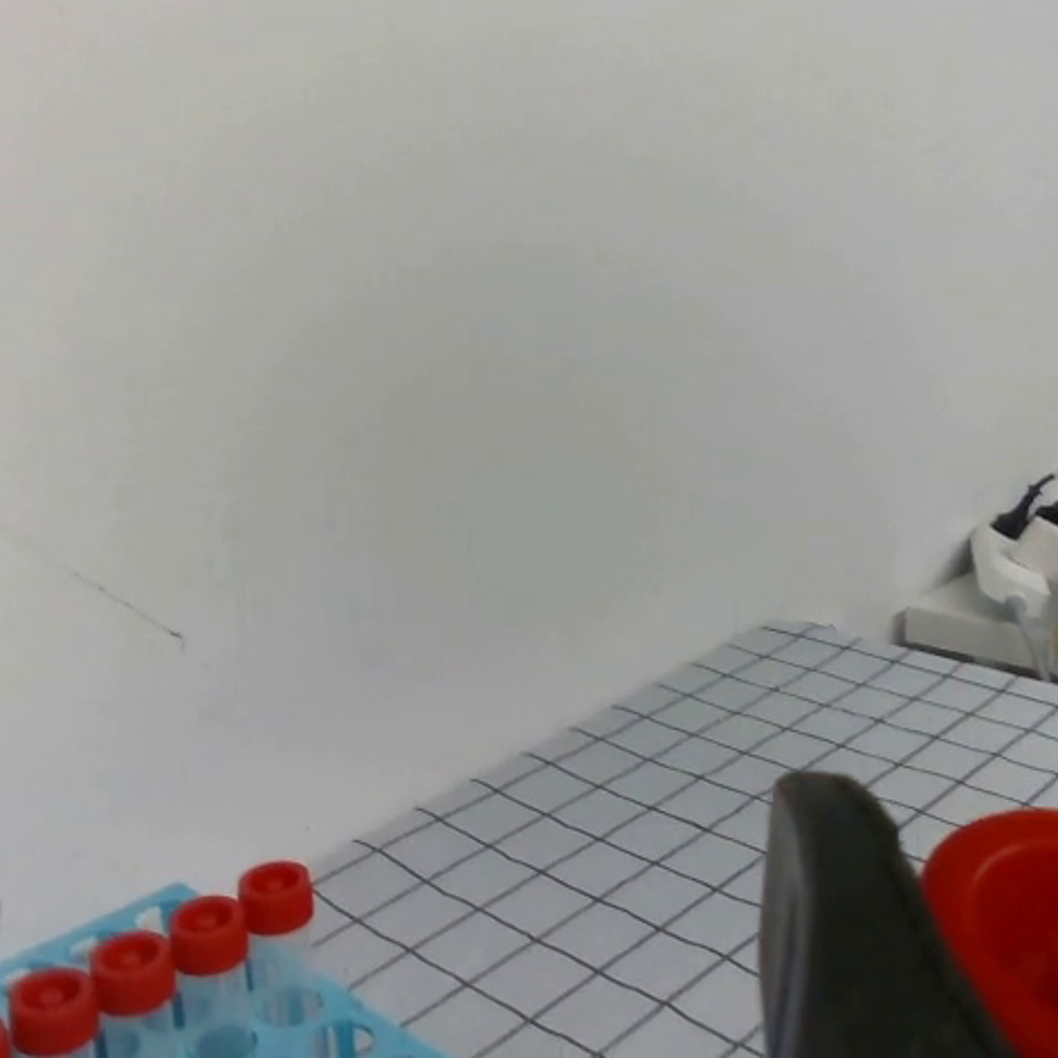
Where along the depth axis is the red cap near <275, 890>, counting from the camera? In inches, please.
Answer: approx. 20.3 inches
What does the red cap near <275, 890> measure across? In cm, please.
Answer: approx. 2.6 centimeters
